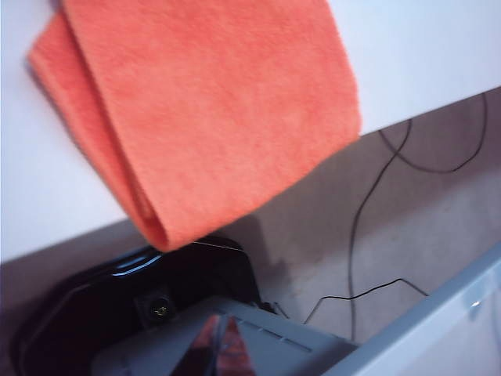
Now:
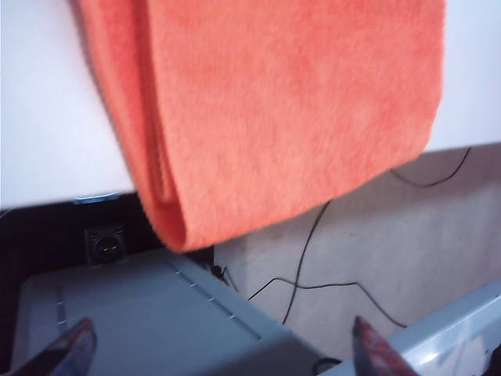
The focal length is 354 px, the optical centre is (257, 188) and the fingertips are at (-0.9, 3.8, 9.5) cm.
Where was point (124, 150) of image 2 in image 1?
[112, 191]
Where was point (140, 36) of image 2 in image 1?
[102, 113]
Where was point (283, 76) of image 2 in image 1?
[215, 108]
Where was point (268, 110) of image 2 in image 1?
[210, 135]
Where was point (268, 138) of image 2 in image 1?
[216, 154]
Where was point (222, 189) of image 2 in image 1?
[188, 198]
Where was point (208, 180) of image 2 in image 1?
[176, 194]
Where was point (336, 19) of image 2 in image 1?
[244, 58]
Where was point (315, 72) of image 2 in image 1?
[241, 99]
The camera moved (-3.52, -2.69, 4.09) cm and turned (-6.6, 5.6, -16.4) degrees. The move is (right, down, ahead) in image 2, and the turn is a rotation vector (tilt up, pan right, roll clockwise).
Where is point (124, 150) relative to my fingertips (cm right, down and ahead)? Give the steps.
In image 1: (112, 191)
Lens distortion: small
Without the rotation = (112, 191) rotated by (6.6, -5.6, 16.4) degrees = (79, 101)
Disparity in y = 101 - 150 = -49 px
Pixels from centre = 101 - 188 = -87 px
Depth = (focal length × move down - pixels from centre × move ahead) / disparity = (354 × (-2.69) - (-87) × 4.09) / (-49) = (-952.26 - (-355.83)) / (-49) = -596.43 / (-49) = 12.2 cm
Right of the camera = (x - centre x) × depth / focal length = (124 - 257) × 12.2 / 354 = -4.6 cm
Down from the camera = (y - centre y) × depth / focal length = (150 - 188) × 12.2 / 354 = -1.3 cm
Offset = (right, down, depth) - fingertips = (-4.6, -1.3, 12.2) - (-0.9, 3.8, 9.5) = (-3.7, -5.1, 2.7) cm
Is that point where the fingertips would close? no
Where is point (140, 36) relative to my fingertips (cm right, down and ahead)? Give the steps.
In image 1: (102, 113)
Lens distortion: small
Without the rotation = (102, 113) rotated by (6.6, -5.6, 16.4) degrees = (89, 15)
Disparity in x = 89 - 140 = -51 px
Pixels from centre = 89 - 257 = -168 px
Depth = (focal length × move right - pixels from centre × move ahead) / disparity = (354 × (-3.52) - (-168) × 4.09) / (-51) = (-1246.08 - (-687.12)) / (-51) = -558.96 / (-51) = 11.0 cm
Right of the camera = (x - centre x) × depth / focal length = (140 - 257) × 11.0 / 354 = -3.6 cm
Down from the camera = (y - centre y) × depth / focal length = (36 - 188) × 11.0 / 354 = -4.7 cm
Offset = (right, down, depth) - fingertips = (-3.6, -4.7, 11.0) - (-0.9, 3.8, 9.5) = (-2.7, -8.5, 1.5) cm
Is that point where the fingertips would close? no
